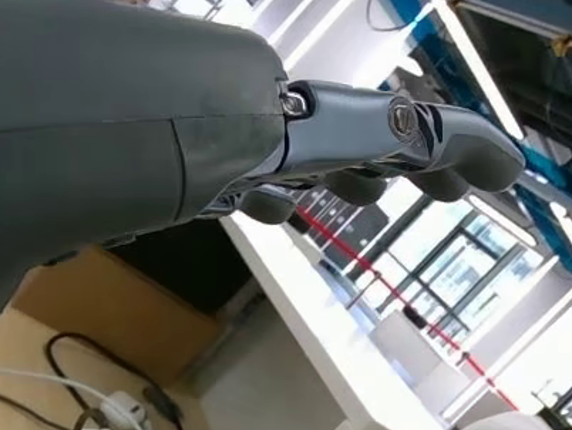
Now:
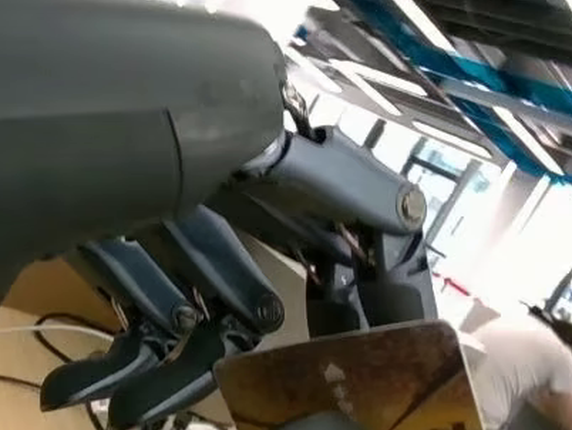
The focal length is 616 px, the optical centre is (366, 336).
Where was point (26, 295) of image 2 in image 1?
[47, 308]
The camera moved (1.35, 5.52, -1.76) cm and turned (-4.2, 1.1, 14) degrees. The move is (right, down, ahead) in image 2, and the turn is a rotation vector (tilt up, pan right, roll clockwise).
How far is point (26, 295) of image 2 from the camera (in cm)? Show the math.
In image 1: (47, 308)
Lens distortion: small
With the camera's turn undone = (47, 308) rotated by (4.2, -1.1, -14) degrees = (29, 343)
Disparity in y = 343 - 295 = 48 px
Pixels from centre = 343 - 336 = 7 px
Depth = (focal length · move down - pixels from centre · move ahead) / disparity = (616 · 5.52 - 7 · (-1.76)) / 48 = (3400.32 - (-12.32)) / 48 = 3412.64 / 48 = 71.1 cm
